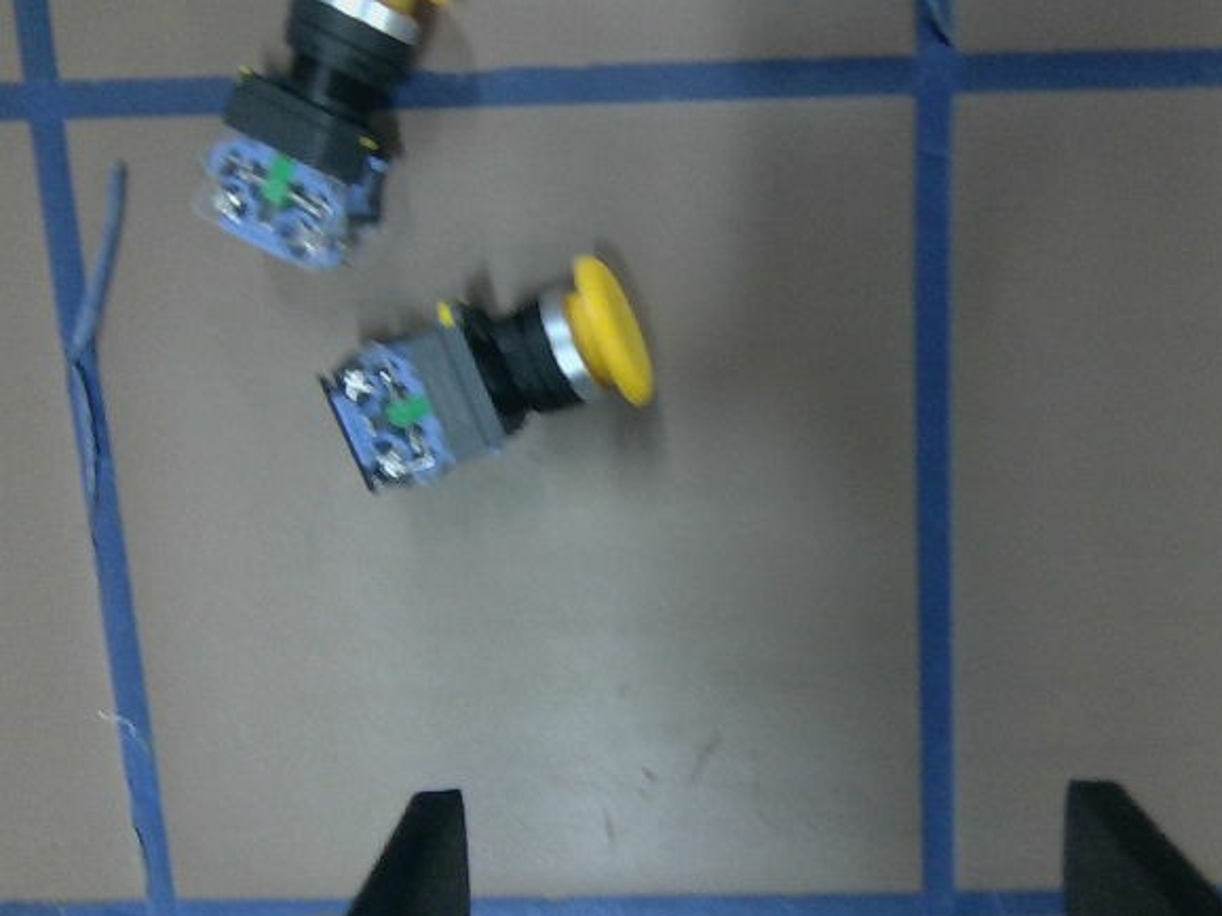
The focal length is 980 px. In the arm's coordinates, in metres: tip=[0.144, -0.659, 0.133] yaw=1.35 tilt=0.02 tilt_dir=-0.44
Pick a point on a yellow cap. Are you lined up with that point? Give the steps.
Yellow cap: pixel (602, 321)
Where the gripper would land: (728, 594)
Error right in the image ~ -0.031 m
Error up in the image ~ 0.080 m
Image right, in the arm's axes = (cos(yaw), sin(yaw)) = (cos(1.35), sin(1.35)) = (0.219, 0.976)
Image up, in the arm's axes = (-sin(yaw), cos(yaw)) = (-0.976, 0.219)
Move = error right * image right + error up * image up = -0.031 * (0.219, 0.976) + 0.080 * (-0.976, 0.219) = (-0.085, -0.013) m
New position = tip + move = (0.144, -0.659) + (-0.085, -0.013) = (0.059, -0.672) m
Length of the move = sqrt((-0.085)**2 + (-0.013)**2) = 0.086 m
Lined up (within 0.02 m)? 0.086 >= 0.02, so no
